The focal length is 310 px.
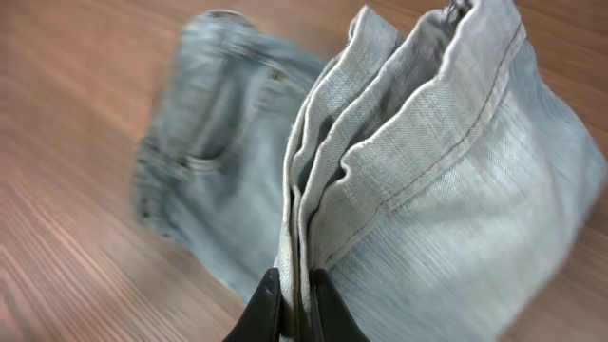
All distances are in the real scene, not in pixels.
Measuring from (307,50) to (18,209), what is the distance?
39.6cm

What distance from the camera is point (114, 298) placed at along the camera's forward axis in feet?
1.05

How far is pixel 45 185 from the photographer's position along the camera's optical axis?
14.47 inches

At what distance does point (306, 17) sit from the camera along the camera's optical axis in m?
0.30

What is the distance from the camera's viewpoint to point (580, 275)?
0.22 meters

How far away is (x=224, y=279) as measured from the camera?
0.898 feet

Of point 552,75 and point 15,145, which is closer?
point 552,75

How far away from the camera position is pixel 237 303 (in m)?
0.29

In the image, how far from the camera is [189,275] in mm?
302

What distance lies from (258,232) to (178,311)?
0.12 meters

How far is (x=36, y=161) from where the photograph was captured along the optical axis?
37.6 centimetres

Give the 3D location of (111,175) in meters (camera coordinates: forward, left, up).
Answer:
(0.343, 0.212, -0.006)

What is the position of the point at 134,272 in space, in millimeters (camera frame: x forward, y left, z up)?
(319, 174, -107)

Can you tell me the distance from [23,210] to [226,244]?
0.953 ft

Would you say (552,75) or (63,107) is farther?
(63,107)

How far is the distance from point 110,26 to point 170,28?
3.52 inches

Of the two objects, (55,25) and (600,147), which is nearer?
(600,147)

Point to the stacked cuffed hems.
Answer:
(381,142)
